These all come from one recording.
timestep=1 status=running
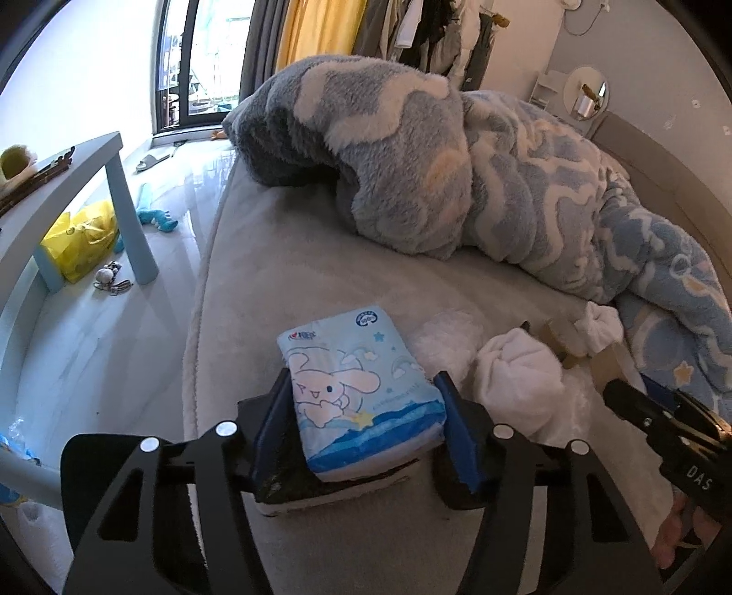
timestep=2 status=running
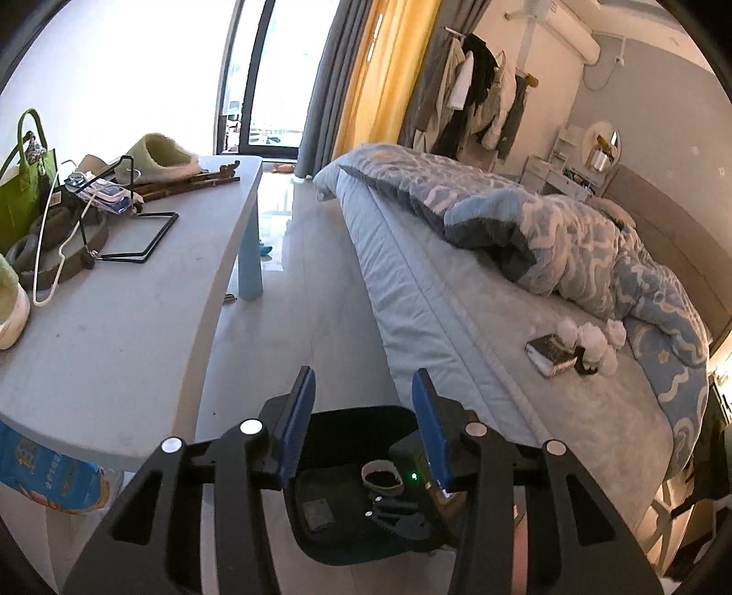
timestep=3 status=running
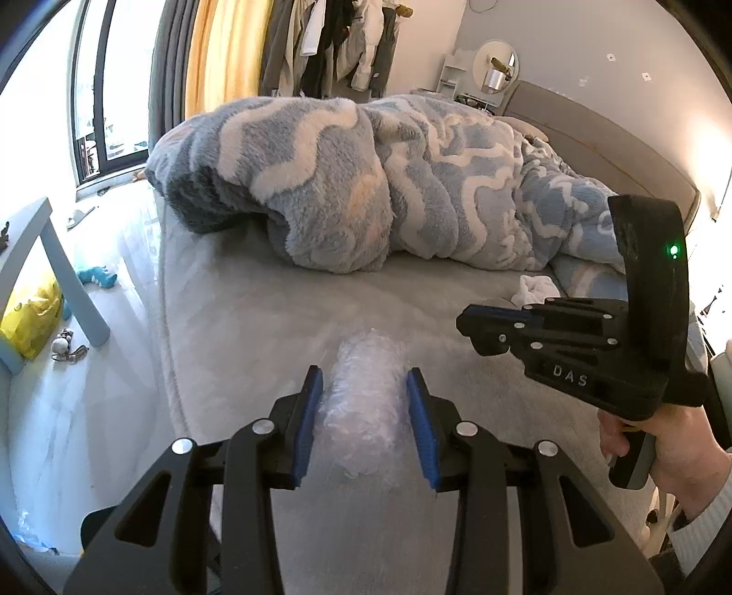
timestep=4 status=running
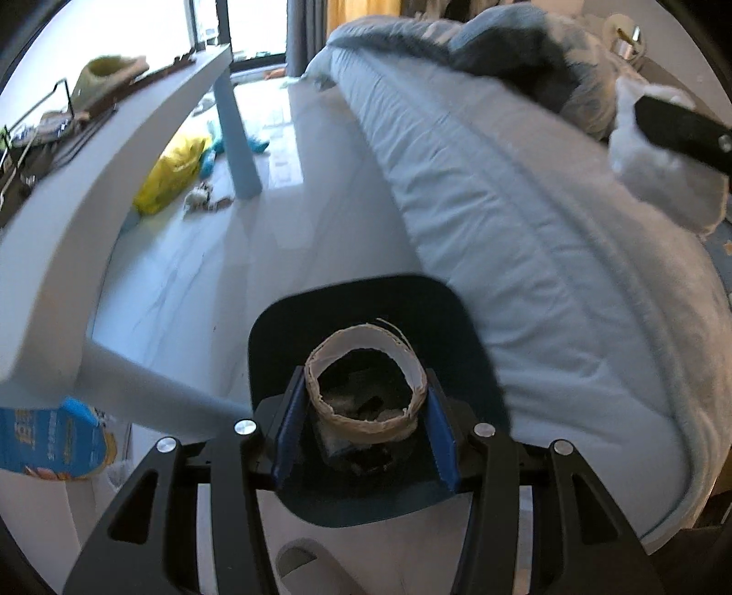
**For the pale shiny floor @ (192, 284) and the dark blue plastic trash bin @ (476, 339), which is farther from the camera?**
The more distant is the pale shiny floor.

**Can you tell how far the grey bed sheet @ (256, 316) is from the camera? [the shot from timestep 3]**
Roughly 20.3 cm.

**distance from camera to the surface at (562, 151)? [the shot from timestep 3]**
It's roughly 122.8 cm from the lens.

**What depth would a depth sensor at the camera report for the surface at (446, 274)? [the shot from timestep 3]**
Roughly 31.3 cm from the viewpoint.

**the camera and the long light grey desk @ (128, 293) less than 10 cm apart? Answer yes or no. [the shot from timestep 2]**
no

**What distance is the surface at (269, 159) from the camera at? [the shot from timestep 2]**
It's about 186.6 cm away.

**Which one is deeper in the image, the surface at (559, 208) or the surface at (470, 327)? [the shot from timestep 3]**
I'd go with the surface at (559, 208).

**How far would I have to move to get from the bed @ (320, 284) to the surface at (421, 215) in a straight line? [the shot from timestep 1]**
Looks like 8.7 cm.

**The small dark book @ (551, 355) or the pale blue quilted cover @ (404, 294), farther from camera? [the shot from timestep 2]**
The pale blue quilted cover is the farther one.

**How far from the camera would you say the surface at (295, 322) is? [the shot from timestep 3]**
I'd estimate 20.7 cm.

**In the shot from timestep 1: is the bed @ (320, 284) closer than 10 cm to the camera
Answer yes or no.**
no

